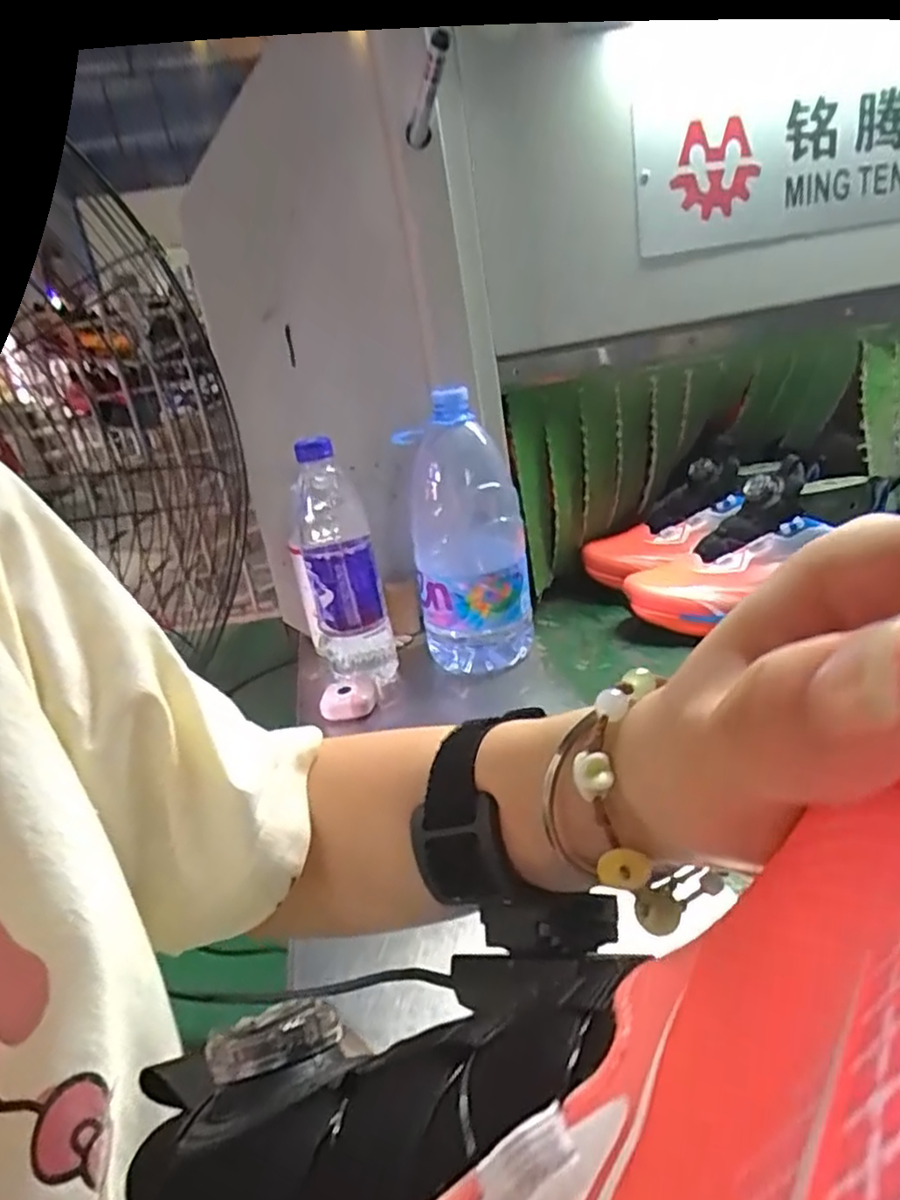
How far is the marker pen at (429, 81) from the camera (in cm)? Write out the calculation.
Edges: (440, 27), (414, 149)
Physical span across the view ≈ 9.8 cm
Span in pixels = √((440 − 414)² + (149 − 27)²) = 125 px
Focal length ≈ 700 px
Distance from the camera = focal length × physical span ÷ span in pixels = 700 × 9.8 ÷ 125 = 54.9 cm
